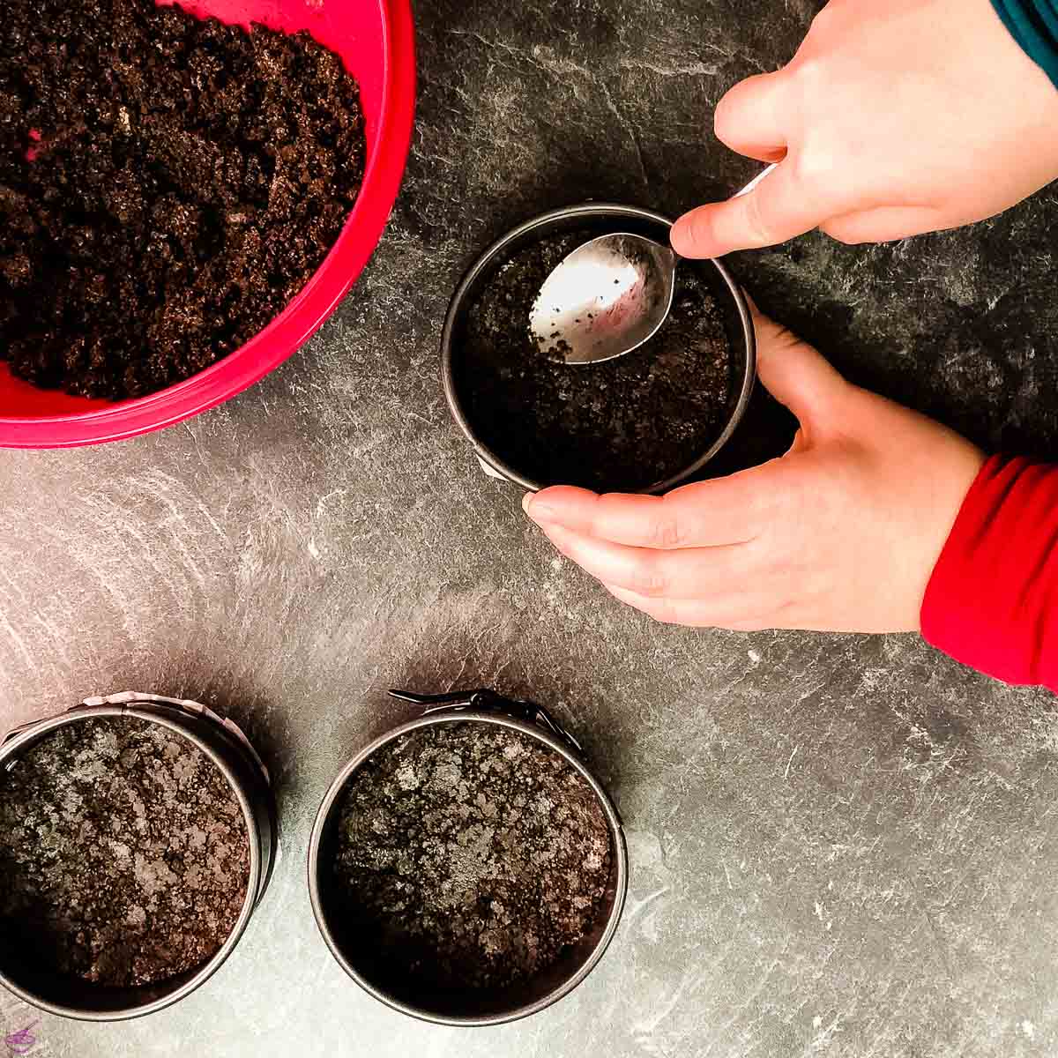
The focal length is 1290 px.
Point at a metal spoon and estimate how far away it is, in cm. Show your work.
Position in the image: (607, 296)
Opposite edges: (540, 345), (772, 167)
Apparent size = √((772 − 540)² + (345 − 167)²) = 292 px
Physical size ≈ 10.2 cm
Distance = focal length × physical size / apparent size = 1290 × 10.2 / 292 = 45.1 cm
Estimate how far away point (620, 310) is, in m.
0.45
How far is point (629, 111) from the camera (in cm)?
47.4
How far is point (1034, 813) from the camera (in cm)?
48.6
